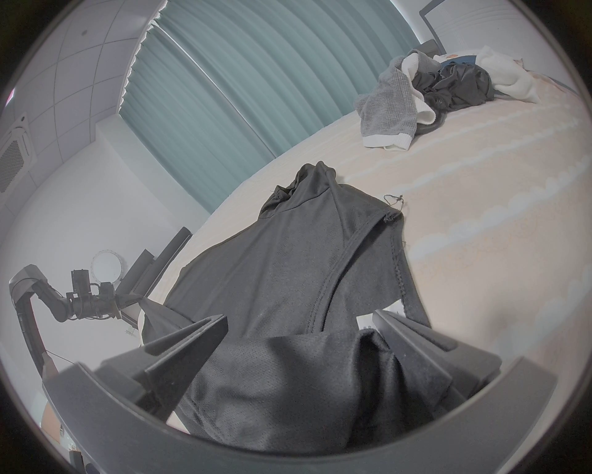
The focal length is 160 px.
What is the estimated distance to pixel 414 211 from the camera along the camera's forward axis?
0.12 meters

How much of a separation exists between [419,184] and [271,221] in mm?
223

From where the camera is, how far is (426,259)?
0.09m

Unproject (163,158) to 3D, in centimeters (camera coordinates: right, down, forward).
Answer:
(-200.7, -119.5, 184.5)

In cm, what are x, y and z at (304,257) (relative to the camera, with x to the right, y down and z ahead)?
(0.9, 2.1, 16.2)

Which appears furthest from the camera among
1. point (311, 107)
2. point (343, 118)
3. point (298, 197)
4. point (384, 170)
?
point (311, 107)

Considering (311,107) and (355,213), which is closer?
(355,213)

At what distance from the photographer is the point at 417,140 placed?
0.604 ft

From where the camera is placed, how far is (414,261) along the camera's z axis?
92 millimetres

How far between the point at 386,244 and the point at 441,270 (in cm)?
4.5

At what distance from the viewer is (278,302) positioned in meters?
0.14

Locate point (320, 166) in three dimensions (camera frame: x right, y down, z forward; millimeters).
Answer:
(42, -118, 256)

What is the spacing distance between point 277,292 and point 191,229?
105.28 inches

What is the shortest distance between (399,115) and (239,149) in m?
1.83

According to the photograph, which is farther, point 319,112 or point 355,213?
point 319,112

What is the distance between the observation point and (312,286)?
130 mm

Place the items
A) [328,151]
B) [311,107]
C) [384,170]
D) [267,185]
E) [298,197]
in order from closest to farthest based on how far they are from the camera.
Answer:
[384,170] < [298,197] < [328,151] < [267,185] < [311,107]

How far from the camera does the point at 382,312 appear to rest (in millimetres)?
80

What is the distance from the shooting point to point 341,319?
0.321 ft

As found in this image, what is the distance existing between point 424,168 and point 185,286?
511 millimetres

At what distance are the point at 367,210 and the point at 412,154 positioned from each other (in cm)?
13.4

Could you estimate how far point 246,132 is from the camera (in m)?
1.46

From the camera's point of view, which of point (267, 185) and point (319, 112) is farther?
point (319, 112)
